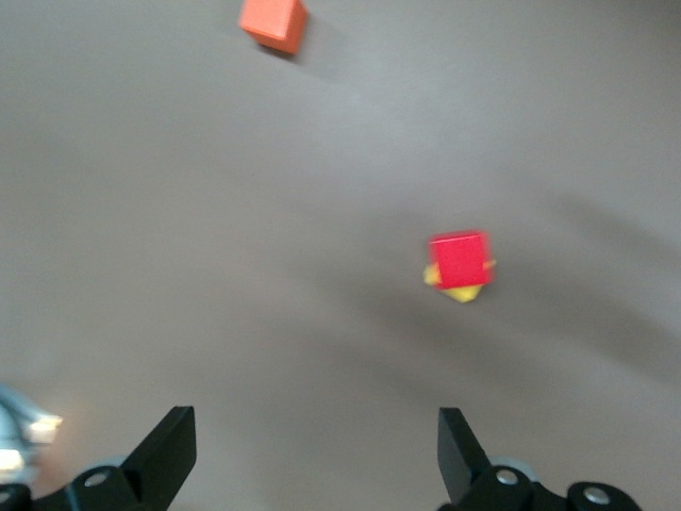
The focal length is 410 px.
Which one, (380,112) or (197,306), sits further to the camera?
(197,306)

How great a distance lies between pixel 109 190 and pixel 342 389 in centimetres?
40.1

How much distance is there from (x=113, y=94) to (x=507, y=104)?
473mm

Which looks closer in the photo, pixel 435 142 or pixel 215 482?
pixel 435 142

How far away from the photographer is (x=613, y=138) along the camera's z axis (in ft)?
1.435

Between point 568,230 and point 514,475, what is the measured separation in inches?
16.71

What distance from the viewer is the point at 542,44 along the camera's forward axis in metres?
0.432

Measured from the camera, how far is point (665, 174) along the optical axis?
43.6 centimetres

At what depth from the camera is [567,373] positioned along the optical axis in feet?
1.606

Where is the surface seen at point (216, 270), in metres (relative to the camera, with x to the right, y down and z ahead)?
(-0.165, 0.014, 0.533)

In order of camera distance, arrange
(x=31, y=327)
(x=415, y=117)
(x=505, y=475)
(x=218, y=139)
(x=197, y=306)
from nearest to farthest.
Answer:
(x=505, y=475), (x=415, y=117), (x=218, y=139), (x=197, y=306), (x=31, y=327)

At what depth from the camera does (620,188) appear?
44.5 cm

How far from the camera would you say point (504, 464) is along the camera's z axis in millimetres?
518

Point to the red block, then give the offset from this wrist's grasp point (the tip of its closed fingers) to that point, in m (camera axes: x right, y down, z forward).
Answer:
(460,261), offset (0.121, -0.061, 0.227)

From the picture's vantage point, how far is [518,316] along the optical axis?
48.7 cm

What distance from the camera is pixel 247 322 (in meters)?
0.540

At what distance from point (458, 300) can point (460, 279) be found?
0.357 feet

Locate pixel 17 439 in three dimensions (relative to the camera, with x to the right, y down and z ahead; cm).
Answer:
(-49.5, 27.2, 62.2)
